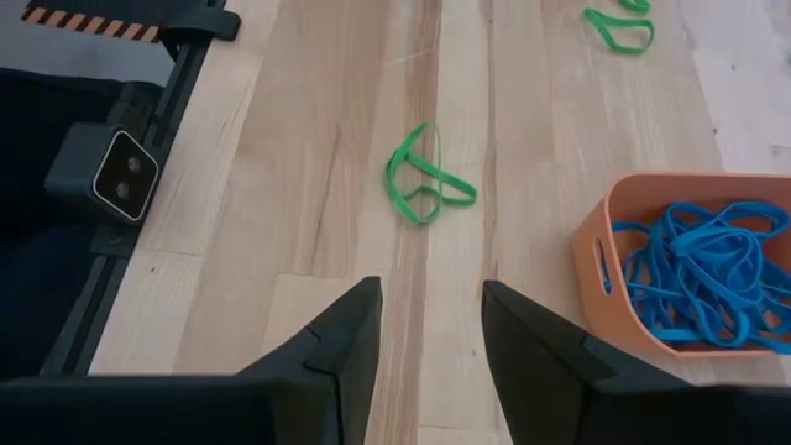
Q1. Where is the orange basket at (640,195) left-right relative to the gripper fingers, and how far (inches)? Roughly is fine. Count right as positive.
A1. 6

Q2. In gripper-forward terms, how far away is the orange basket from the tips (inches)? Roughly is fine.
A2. 6

